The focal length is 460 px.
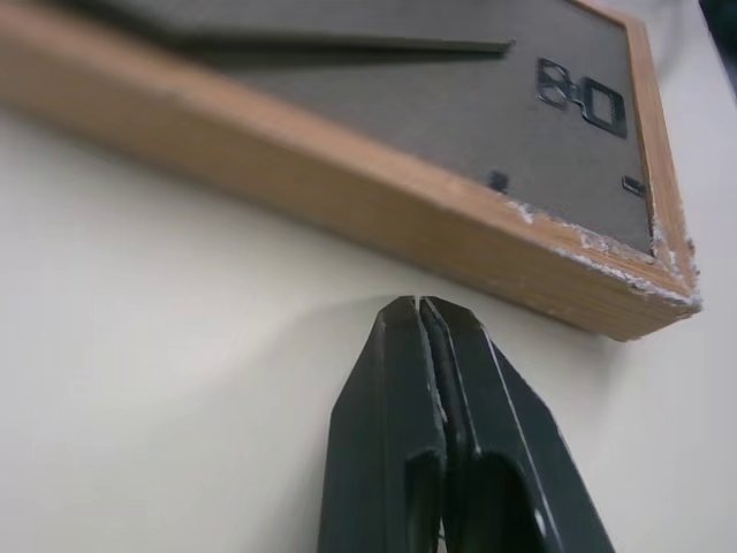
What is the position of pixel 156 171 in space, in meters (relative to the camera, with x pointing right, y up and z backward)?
(-0.046, 0.023, -0.097)

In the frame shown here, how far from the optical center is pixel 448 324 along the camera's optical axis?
79 millimetres

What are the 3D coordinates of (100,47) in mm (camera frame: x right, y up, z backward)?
(-47, 41, -79)

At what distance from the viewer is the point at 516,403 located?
0.208 ft

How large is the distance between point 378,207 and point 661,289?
6.3 cm

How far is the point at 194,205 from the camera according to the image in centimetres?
9.7

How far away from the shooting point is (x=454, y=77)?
122 mm

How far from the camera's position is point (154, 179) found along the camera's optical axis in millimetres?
97

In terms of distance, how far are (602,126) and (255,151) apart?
10.7cm

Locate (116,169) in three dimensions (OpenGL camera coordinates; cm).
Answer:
(-5.3, 2.3, -9.5)

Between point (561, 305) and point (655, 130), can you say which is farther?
point (655, 130)

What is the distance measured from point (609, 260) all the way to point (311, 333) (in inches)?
2.56

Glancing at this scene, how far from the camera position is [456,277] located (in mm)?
108

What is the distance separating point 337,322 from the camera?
0.321ft

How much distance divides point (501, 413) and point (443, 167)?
57mm

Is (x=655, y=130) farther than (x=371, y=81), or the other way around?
(x=655, y=130)

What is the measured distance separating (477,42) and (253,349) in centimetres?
11.0

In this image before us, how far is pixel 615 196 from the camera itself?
0.380 ft

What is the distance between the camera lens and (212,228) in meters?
0.097

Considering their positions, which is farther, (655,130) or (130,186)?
(655,130)

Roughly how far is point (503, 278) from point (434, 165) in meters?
0.029
